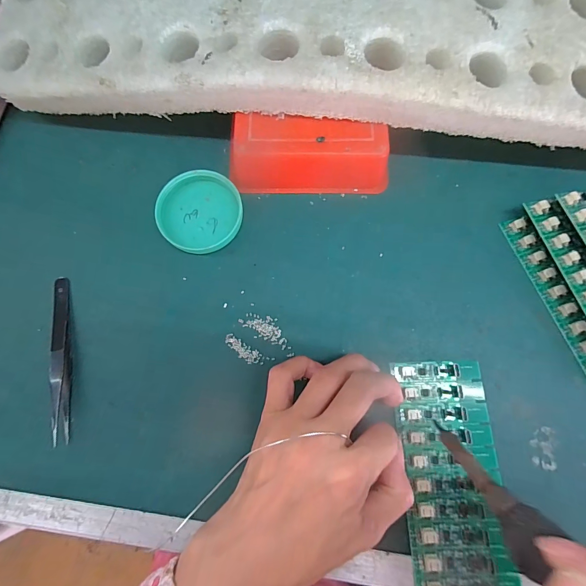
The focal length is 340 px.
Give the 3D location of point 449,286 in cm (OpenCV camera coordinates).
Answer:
(11.7, -0.5, 25.8)

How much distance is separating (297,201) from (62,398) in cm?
22.3

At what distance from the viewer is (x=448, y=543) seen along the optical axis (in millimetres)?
222

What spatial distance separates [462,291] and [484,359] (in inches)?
1.95

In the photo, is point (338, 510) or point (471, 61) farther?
point (471, 61)

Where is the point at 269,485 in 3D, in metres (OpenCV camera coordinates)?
(-0.013, 0.104, 0.190)

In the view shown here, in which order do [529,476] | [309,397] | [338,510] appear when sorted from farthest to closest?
[529,476] > [309,397] > [338,510]

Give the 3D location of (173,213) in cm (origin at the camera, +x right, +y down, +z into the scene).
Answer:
(-9.5, -6.4, 26.3)

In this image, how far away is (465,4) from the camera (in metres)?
0.226

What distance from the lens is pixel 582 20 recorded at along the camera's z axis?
0.750ft

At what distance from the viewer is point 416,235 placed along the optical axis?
26.5 centimetres

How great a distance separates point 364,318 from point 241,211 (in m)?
0.127

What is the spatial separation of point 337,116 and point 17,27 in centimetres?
25.9

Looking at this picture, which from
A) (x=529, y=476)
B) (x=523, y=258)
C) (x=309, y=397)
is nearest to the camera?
(x=309, y=397)

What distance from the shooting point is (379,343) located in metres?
0.252

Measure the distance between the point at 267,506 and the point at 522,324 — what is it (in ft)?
0.700

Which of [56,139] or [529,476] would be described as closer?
[529,476]

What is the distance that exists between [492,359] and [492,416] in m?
0.038

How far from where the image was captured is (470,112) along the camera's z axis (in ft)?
0.722

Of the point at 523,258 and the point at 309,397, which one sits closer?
the point at 309,397

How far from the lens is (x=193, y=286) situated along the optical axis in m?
0.258

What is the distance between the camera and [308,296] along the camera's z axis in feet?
0.842

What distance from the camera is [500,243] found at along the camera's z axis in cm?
26.6
